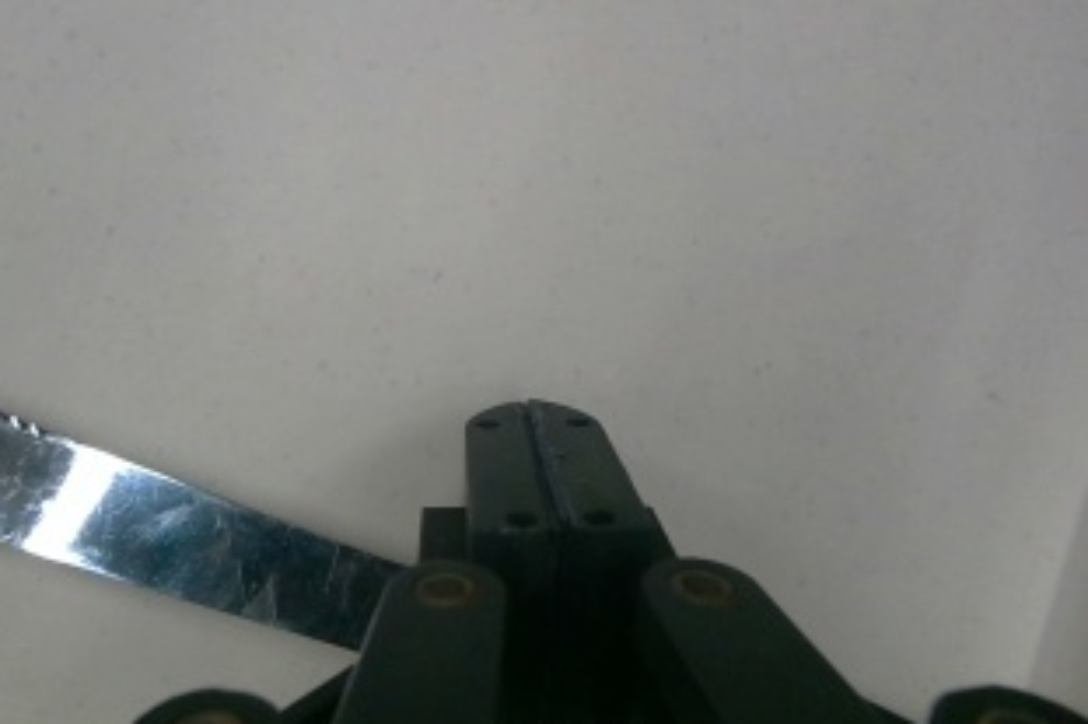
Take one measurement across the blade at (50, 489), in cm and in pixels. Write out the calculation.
True size: about 1.5 cm
Opposite edges: (29, 549), (69, 441)
Size in the image = sqrt((69 - 29)^2 + (549 - 441)^2) = 115 px
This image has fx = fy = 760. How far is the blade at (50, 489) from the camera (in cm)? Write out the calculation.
Depth = focal length * true size / size in the image = 760 * 1.5 / 115 = 9.9 cm
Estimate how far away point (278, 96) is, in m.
0.113
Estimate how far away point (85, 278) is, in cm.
10.6
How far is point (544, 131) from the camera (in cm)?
11.9
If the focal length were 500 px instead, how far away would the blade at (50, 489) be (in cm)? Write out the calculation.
Depth = focal length * true size / size in the image = 500 * 1.5 / 115 = 6.5 cm
